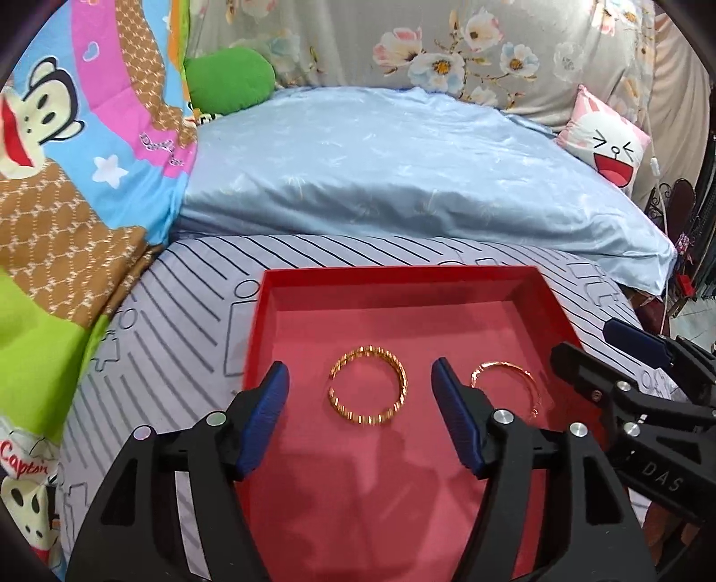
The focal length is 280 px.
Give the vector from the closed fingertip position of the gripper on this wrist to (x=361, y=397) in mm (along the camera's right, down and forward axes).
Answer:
(2, 40, 53)

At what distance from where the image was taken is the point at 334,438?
0.163 meters

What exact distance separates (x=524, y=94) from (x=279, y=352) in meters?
1.239

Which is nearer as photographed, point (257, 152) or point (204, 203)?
point (204, 203)

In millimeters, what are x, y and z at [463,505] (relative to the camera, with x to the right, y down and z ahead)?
(69, 140, 130)

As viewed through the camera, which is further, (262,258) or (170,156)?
(170,156)

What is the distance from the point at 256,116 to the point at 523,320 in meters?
0.758

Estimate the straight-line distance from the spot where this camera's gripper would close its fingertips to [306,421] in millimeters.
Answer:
75

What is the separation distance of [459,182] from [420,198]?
7.4 cm

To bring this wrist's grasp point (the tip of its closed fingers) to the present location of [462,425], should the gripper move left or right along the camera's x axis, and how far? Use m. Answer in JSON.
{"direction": "right", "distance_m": 0.034}

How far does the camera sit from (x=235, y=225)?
34.3 centimetres

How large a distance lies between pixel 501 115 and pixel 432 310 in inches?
40.08

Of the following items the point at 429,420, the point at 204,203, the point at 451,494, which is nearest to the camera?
the point at 451,494

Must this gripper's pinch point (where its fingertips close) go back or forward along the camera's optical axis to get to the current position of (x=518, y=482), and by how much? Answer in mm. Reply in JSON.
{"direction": "back", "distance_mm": 84}

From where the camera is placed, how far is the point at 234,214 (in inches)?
13.14

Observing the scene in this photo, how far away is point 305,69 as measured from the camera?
2.484 feet

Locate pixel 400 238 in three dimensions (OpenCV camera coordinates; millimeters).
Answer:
(49, -61, 310)

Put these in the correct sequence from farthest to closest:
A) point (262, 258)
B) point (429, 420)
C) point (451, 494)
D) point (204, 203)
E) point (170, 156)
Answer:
point (170, 156), point (204, 203), point (262, 258), point (429, 420), point (451, 494)

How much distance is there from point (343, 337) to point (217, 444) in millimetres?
157

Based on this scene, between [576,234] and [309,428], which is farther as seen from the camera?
[576,234]

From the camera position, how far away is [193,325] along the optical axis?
0.218 meters

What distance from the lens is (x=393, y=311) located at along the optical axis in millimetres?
234

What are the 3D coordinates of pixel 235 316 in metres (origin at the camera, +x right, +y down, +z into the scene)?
(-0.110, 0.023, 0.229)

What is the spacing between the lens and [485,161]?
0.434 meters

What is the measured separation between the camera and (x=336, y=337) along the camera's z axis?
21.6 centimetres

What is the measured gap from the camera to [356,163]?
0.367 metres

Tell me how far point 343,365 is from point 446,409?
11.6 cm
